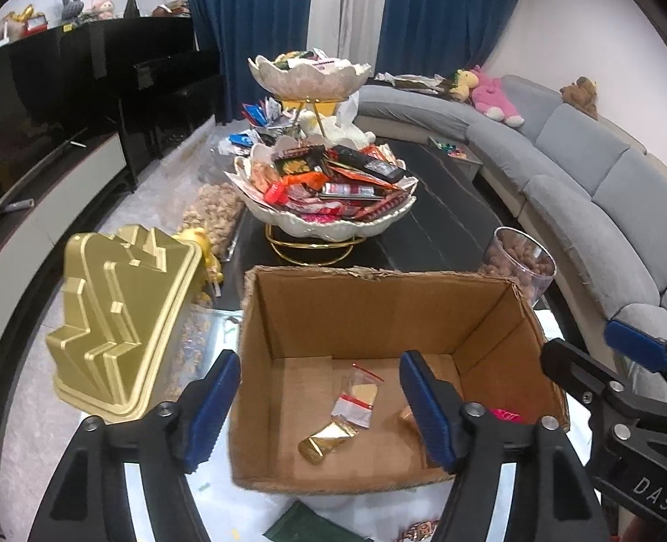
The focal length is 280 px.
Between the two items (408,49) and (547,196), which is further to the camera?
(408,49)

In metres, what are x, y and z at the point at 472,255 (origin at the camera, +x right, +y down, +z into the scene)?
(0.264, -0.032, 0.487)

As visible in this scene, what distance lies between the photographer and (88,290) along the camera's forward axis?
0.151m

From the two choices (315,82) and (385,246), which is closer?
(315,82)

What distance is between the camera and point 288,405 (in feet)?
0.865

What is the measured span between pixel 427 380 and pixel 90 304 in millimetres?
227

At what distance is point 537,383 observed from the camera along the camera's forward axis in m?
0.175

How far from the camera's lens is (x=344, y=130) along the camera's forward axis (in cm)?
60.7

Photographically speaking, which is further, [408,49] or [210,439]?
[408,49]

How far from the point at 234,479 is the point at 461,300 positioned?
225 millimetres

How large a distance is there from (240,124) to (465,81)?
1964 mm

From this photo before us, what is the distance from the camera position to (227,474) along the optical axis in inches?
8.23

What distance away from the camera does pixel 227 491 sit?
19.7cm

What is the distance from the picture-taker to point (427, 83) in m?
1.658

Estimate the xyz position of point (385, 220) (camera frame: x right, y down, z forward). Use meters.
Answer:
(0.066, -0.063, 0.344)

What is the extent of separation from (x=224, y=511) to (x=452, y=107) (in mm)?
2090

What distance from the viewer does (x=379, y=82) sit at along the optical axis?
1632mm

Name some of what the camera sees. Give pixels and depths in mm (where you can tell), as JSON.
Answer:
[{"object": "green packet", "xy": [318, 534]}, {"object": "gold lid", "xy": [118, 323], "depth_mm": 170}, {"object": "open cardboard box", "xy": [368, 318], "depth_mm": 248}, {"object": "gold wrapped snack", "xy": [325, 441], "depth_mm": 234}, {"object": "two-tier shell-shaped snack stand", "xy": [323, 186], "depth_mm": 365}]
